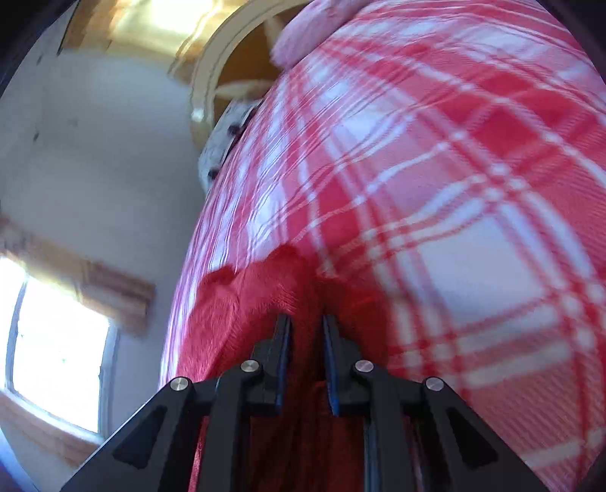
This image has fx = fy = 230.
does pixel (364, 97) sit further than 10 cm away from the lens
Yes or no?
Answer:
yes
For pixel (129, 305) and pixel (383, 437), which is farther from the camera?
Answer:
pixel (129, 305)
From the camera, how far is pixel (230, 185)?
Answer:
about 63.5 cm
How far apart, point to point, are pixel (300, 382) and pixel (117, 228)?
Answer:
about 197.8 cm
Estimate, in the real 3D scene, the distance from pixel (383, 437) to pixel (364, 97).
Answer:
about 25.9 cm
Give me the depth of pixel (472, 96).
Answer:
about 8.9 cm
